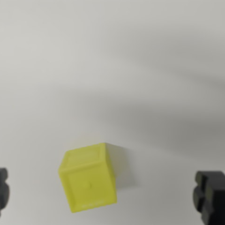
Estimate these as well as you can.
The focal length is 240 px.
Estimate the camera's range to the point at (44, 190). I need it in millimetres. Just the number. 318
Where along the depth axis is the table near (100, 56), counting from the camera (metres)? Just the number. 0.282
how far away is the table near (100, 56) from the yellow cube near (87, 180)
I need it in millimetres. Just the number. 144
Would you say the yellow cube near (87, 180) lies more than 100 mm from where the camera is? yes
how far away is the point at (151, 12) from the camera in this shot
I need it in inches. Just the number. 10.8
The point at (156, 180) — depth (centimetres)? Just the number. 31.9
